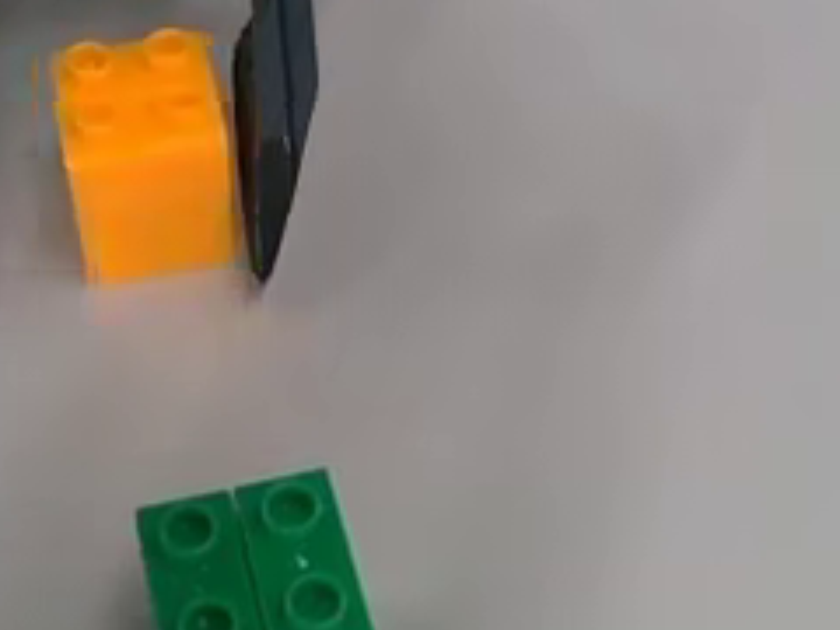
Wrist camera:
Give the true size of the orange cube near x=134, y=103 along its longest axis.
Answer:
1.8 in.
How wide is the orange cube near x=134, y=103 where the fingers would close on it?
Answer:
1.2 in.
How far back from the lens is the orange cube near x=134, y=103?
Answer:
10.2 in.
